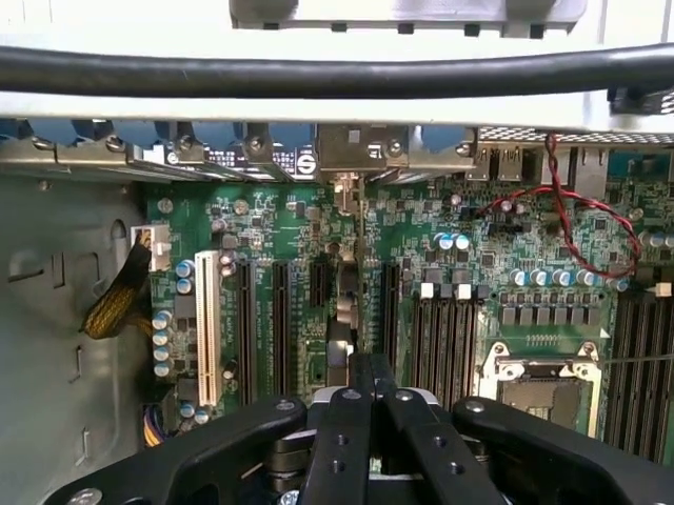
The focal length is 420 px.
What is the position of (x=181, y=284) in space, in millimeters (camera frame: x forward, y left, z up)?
(228, 85, -15)

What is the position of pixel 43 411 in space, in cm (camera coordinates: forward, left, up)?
(15.8, 11.3, -6.0)

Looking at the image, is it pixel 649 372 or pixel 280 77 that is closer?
pixel 280 77

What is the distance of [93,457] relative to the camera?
193 millimetres

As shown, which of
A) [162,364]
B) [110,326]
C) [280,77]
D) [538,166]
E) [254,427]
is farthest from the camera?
[162,364]

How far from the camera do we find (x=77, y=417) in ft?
0.590

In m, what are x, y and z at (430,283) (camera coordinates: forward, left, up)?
(0.222, -0.050, -0.014)

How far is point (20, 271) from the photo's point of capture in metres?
0.144

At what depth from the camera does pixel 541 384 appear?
249 millimetres

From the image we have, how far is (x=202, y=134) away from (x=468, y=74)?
0.068m

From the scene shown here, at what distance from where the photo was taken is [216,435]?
0.092 meters

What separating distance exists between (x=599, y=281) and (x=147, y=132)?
25.1 centimetres

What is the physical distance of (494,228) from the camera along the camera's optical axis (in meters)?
0.232

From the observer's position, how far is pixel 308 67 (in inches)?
2.93

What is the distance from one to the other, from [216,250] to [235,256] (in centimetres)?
1.1

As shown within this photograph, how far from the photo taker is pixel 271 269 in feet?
0.775

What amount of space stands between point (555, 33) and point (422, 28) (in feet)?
0.264

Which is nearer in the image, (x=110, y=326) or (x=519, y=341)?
(x=110, y=326)

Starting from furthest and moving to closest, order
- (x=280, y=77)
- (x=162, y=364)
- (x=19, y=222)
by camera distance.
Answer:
1. (x=162, y=364)
2. (x=19, y=222)
3. (x=280, y=77)

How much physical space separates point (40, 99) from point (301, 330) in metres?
0.184

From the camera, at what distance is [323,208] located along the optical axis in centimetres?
23.4

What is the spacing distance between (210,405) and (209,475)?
0.554 feet
